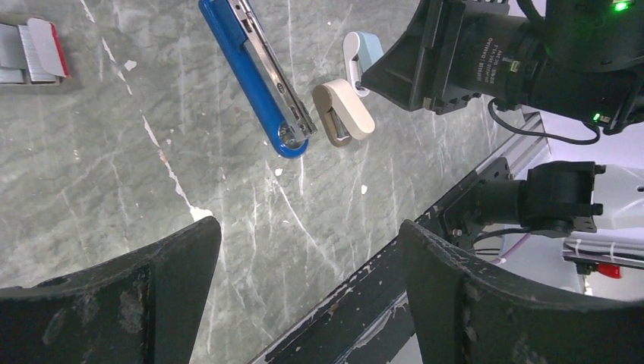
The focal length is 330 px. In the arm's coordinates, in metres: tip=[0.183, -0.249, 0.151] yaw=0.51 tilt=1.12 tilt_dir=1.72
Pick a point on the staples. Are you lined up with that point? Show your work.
Staples: pixel (38, 49)
Going straight down, the gripper lands at: (209, 220)
Offset right in the picture: about -0.113 m
Offset up in the picture: about 0.102 m
Picture right, in the arm's axes = (cos(yaw), sin(yaw)) = (cos(0.51), sin(0.51)) = (0.873, 0.488)
Picture up, in the arm's axes = (-sin(yaw), cos(yaw)) = (-0.488, 0.873)
Move = offset right * picture right + offset up * picture up = -0.113 * (0.873, 0.488) + 0.102 * (-0.488, 0.873) = (-0.148, 0.034) m
Goal = tip + move = (0.183, -0.249) + (-0.148, 0.034) = (0.035, -0.215) m
Length of the move = sqrt((-0.148)^2 + 0.034^2) = 0.152 m
Lined up (within 0.02 m)? 0.152 >= 0.02, so no
